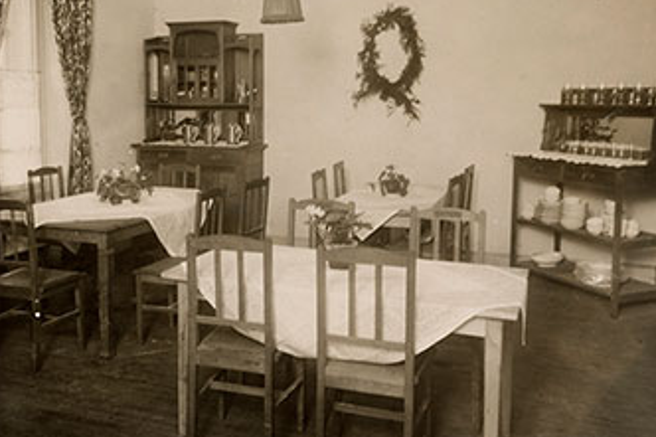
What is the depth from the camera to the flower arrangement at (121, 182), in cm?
535.9
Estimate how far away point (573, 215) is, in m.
6.355
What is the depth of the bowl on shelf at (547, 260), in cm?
663.7
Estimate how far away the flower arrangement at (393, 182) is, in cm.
590.2
